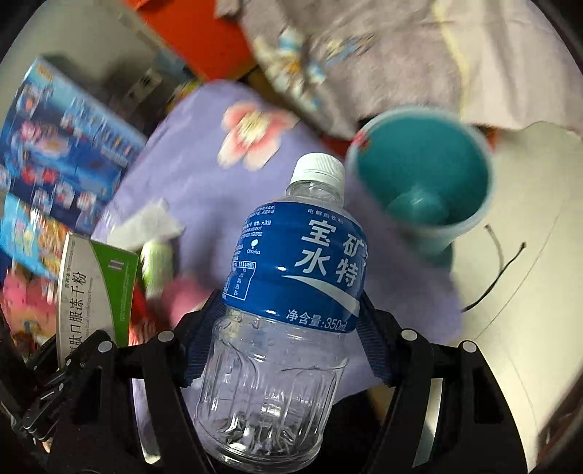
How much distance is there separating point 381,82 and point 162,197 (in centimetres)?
48.1

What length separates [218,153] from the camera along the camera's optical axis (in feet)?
1.168

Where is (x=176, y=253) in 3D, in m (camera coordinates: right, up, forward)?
(-0.182, -0.031, 0.331)

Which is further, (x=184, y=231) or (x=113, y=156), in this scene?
(x=113, y=156)

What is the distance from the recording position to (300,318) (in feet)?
0.241

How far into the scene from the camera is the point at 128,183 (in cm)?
49.0

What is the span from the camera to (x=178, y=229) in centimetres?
34.8

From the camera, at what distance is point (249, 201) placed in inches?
11.30

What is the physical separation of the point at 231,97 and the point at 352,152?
10.23 inches

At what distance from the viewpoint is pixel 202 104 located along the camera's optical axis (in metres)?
0.419

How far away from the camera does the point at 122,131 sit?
1.389 feet

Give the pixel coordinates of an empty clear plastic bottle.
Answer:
(291, 276)

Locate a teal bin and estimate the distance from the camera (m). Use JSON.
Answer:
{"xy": [422, 175], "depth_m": 0.399}

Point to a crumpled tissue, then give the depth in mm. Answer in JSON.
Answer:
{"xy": [145, 222], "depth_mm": 337}

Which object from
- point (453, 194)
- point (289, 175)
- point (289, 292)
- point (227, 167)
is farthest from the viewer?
point (453, 194)

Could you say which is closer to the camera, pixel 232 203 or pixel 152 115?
pixel 232 203

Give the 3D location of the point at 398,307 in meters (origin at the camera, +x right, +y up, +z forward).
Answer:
(0.095, -0.063, 0.169)

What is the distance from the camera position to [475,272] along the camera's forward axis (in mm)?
496

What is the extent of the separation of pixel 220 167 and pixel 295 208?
0.297 m

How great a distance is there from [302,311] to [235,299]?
2.7cm
